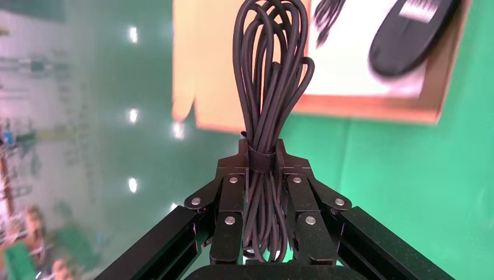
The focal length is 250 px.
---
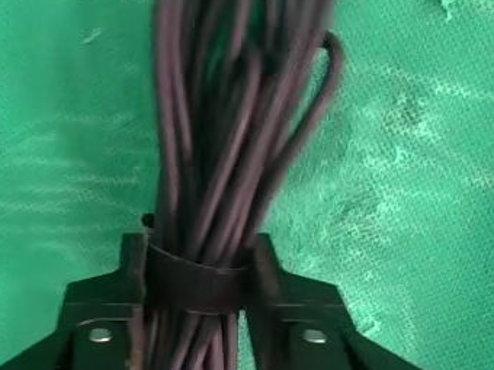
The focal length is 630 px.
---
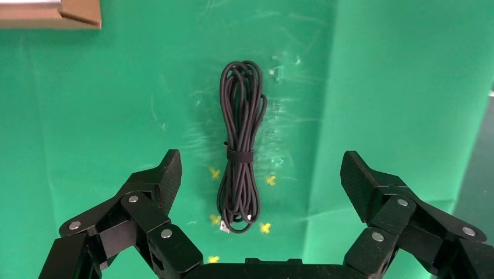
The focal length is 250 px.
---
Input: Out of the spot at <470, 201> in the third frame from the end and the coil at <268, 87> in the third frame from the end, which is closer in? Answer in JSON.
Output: {"answer": "coil at <268, 87> in the third frame from the end"}
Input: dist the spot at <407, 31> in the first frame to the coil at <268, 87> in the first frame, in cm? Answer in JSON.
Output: {"answer_cm": 23.6}
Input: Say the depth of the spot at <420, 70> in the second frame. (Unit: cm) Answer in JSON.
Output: {"answer_cm": 16.8}
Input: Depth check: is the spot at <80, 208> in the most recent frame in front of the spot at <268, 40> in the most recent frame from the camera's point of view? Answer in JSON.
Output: {"answer": false}
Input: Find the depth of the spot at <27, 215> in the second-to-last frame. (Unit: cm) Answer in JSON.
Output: {"answer_cm": 16.9}
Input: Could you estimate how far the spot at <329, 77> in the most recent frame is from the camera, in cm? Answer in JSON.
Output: {"answer_cm": 26.0}
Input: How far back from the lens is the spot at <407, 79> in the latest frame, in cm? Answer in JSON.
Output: {"answer_cm": 25.4}
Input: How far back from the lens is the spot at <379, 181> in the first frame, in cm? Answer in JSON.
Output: {"answer_cm": 33.1}
